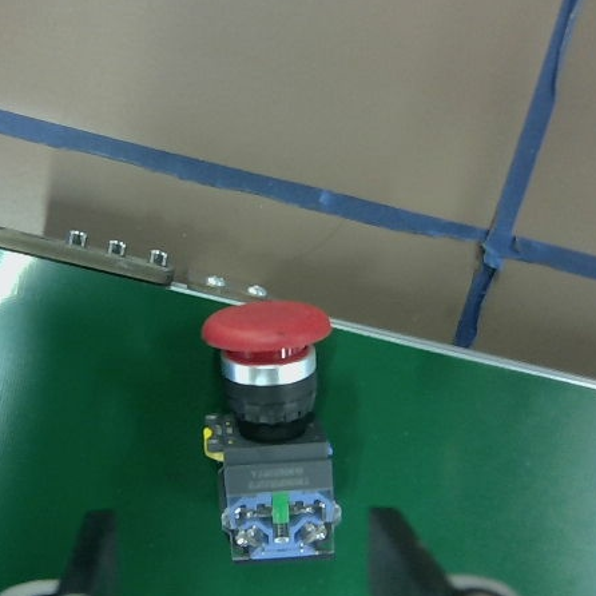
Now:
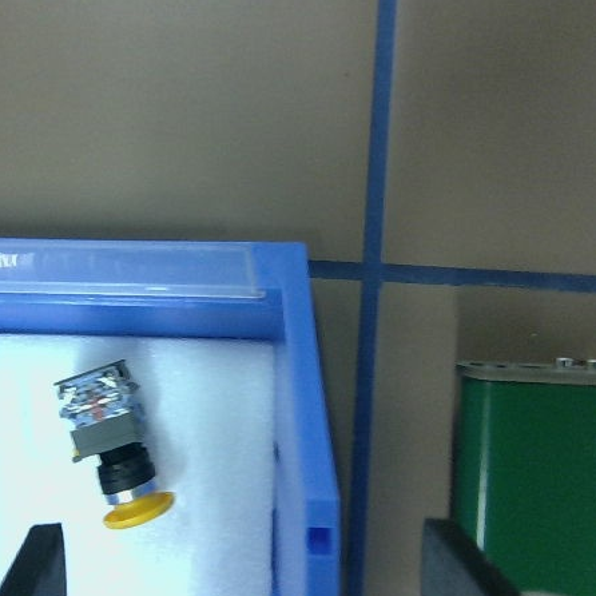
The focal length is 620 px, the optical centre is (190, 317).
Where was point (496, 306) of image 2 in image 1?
[100, 183]
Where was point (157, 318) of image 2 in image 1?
out of view
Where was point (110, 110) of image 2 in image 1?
out of view
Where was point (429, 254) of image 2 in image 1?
[27, 100]
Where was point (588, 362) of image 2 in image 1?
[195, 272]
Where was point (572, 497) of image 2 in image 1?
[53, 410]
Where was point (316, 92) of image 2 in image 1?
out of view
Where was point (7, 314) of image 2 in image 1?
out of view
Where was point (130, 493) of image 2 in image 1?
out of view
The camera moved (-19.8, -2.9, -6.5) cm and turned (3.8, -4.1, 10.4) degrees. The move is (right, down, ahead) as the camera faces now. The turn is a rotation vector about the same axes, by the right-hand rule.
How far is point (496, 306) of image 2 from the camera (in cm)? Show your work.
Same point in image 1: (100, 183)
Lens distortion: small
Corrected for the turn = (100, 183) rotated by (-3.8, 4.1, -10.4) degrees = (127, 240)
Disparity in x = 127 - 496 = -369 px
Pixels from centre = 127 - 190 = -63 px
Depth = (focal length · move right - pixels from centre · move ahead) / disparity = (620 · (-19.8) - (-63) · (-6.5)) / (-369) = (-12276 - 409.5) / (-369) = -12685.5 / (-369) = 34.4 cm
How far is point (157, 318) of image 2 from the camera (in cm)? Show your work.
Same point in image 1: out of view, so can't triangulate
Estimated depth ≈ 30.9 cm
